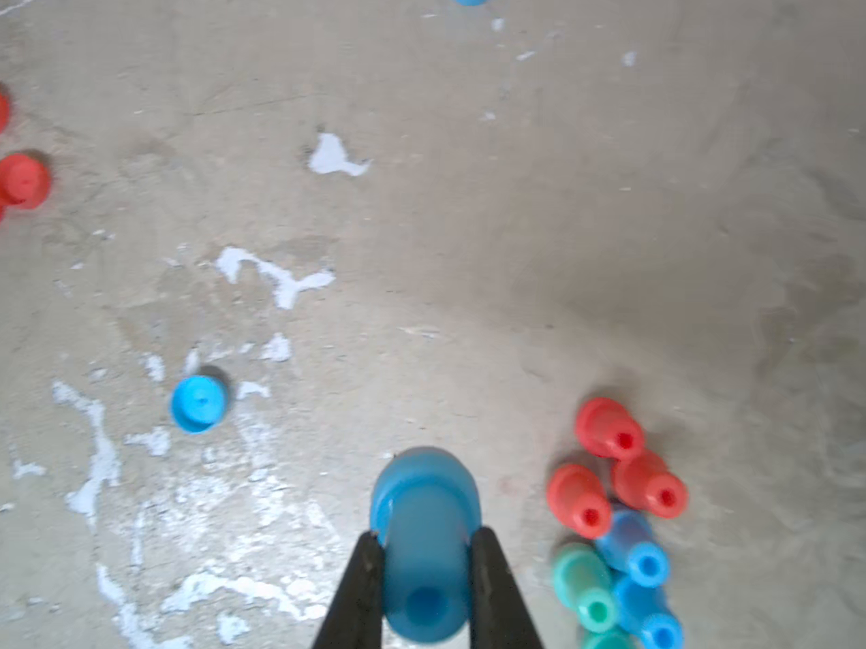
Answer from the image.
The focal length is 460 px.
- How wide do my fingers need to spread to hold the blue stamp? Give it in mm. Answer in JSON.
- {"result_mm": 17}
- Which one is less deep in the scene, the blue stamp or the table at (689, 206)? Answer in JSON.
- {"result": "blue stamp"}
